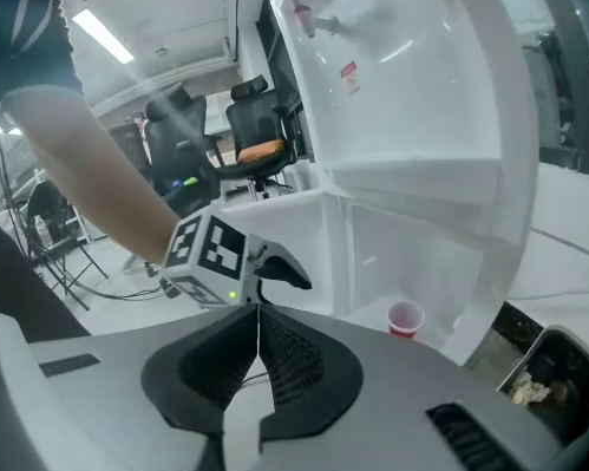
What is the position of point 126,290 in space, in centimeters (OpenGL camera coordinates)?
(-99.2, -37.3, -78.3)

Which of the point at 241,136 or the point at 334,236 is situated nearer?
the point at 334,236

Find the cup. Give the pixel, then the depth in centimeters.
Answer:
[404,320], 32.9 centimeters

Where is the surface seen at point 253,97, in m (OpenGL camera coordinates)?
(-0.313, 1.153, -1.198)

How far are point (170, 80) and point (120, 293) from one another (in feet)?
11.20

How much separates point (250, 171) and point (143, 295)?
946 millimetres

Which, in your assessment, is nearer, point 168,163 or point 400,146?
point 400,146

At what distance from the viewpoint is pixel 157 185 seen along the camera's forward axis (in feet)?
3.09

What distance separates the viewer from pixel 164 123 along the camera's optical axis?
2.674 ft

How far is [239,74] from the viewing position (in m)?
2.32

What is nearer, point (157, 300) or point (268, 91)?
point (157, 300)

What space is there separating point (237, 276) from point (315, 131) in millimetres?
260

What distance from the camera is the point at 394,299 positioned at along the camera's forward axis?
435 mm

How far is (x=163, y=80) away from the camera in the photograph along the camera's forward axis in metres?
1.84

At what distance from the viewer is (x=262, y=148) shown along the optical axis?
121.2 centimetres

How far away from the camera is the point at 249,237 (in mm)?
200

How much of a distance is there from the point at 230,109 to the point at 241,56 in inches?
71.04

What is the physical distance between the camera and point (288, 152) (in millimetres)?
1099
